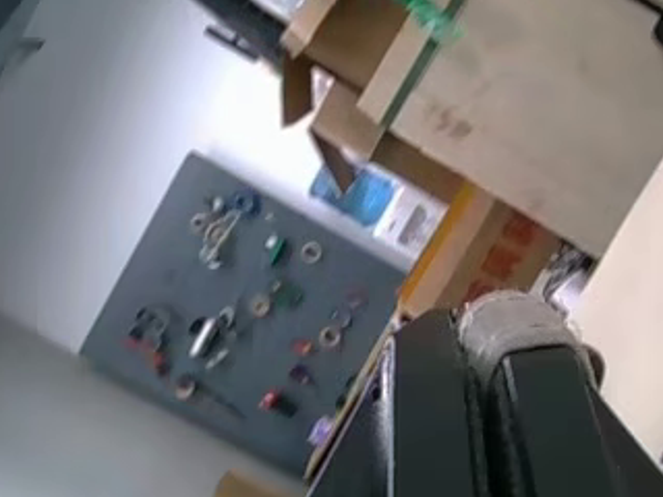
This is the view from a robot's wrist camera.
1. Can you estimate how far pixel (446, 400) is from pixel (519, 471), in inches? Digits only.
0.4
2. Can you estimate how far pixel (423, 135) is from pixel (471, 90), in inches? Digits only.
3.7
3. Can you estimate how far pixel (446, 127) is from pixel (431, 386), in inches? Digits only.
44.3
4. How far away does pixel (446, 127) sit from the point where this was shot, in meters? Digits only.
1.173
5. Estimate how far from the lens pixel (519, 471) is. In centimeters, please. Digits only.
6.5
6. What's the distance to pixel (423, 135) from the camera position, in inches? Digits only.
46.6
